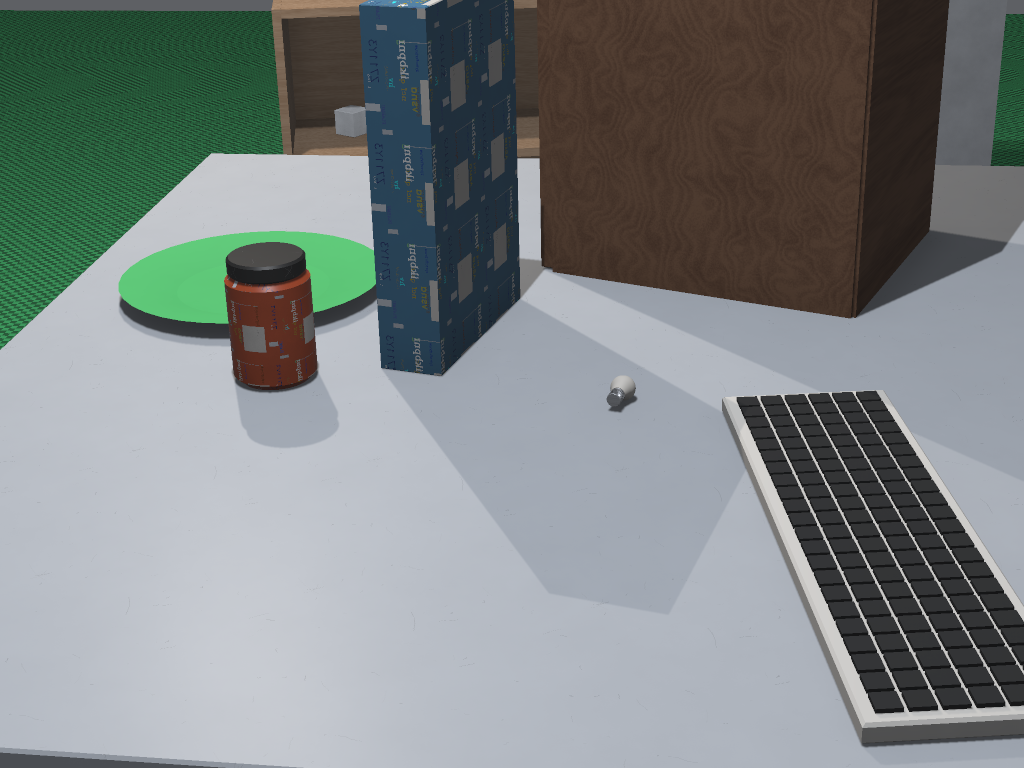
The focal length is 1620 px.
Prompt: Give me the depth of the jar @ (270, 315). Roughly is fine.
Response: 1.3 metres.

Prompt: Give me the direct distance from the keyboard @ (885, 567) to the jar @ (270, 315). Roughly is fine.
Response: 0.5 metres.

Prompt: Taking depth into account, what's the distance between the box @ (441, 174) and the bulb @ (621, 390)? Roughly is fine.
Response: 0.2 metres.

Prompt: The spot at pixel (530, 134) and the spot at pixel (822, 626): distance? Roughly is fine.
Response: 1.7 metres.

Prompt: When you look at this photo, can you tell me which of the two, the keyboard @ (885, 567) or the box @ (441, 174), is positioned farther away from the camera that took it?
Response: The box.

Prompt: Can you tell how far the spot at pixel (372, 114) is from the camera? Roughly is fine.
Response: 1.3 metres.

